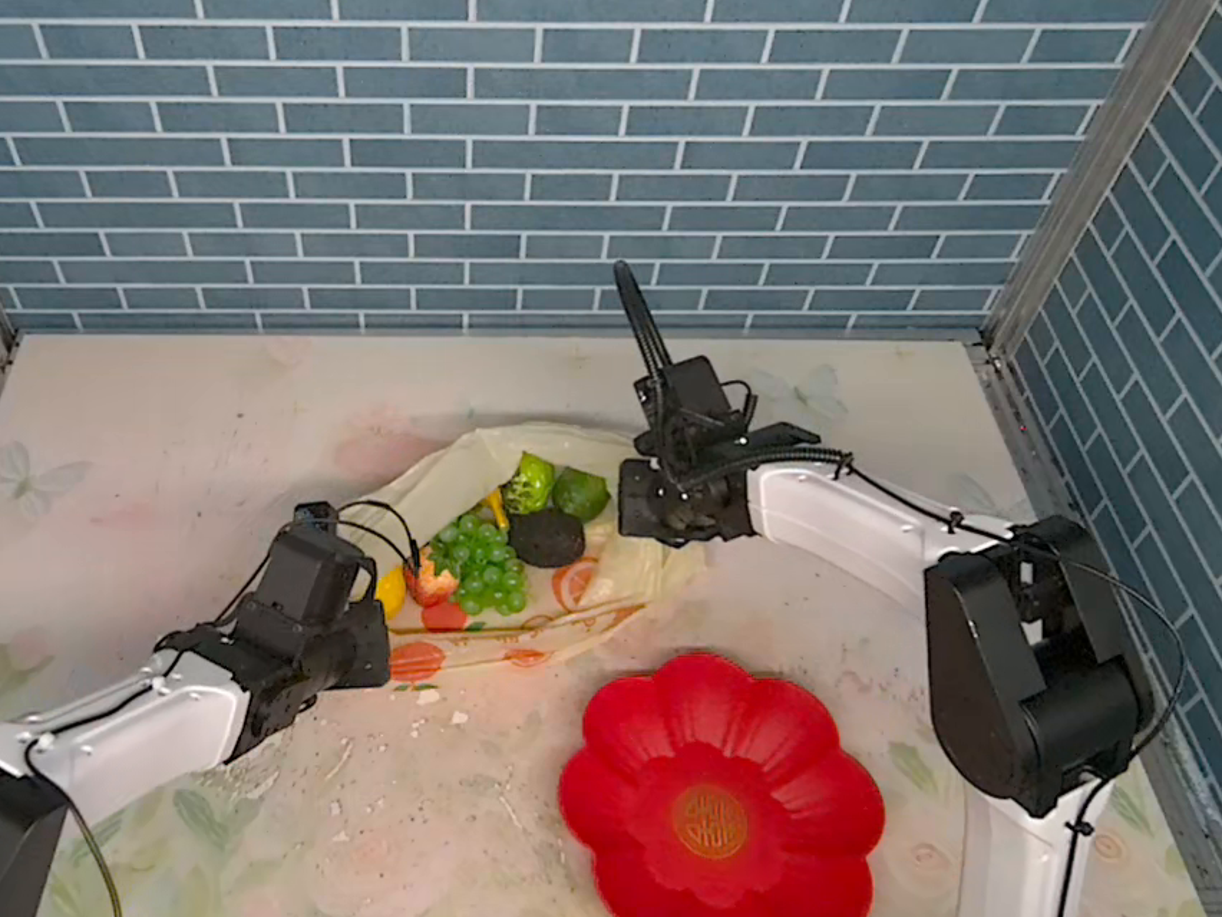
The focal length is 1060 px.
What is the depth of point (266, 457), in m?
1.123
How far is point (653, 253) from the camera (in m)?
1.181
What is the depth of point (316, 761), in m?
0.912
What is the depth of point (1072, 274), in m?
1.151
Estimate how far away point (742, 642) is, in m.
0.987
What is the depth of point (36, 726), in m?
0.519
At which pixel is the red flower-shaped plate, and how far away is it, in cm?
(717, 808), 88.0 cm
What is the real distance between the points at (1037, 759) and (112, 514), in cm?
84.4
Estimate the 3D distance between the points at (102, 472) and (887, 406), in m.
0.866
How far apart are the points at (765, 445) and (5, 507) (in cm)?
76.6
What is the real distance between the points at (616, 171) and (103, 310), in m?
0.616
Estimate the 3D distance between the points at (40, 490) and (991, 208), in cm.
106.2
